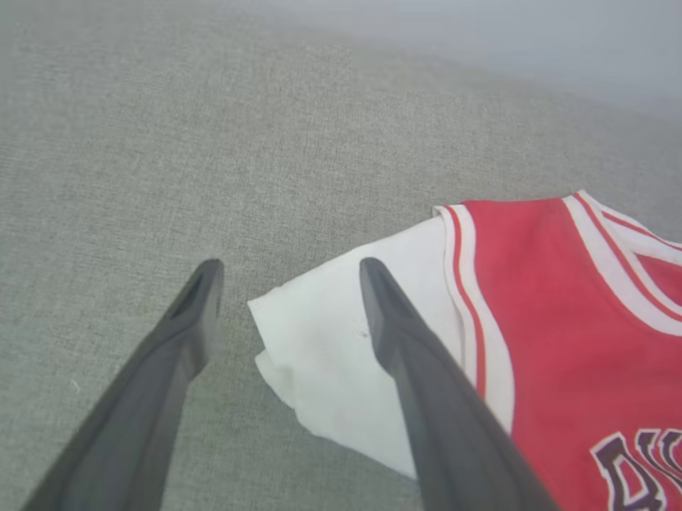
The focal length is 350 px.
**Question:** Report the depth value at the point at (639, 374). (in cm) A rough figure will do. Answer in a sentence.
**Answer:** The camera is separated from the point at (639, 374) by 19 cm.

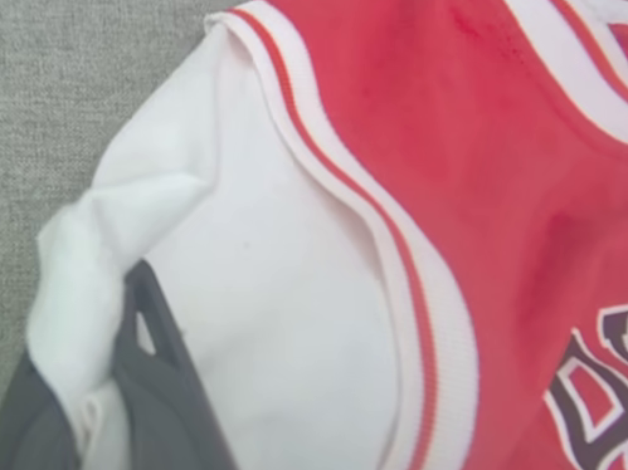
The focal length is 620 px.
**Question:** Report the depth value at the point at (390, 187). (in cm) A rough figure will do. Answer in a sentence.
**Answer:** The camera is separated from the point at (390, 187) by 16 cm.

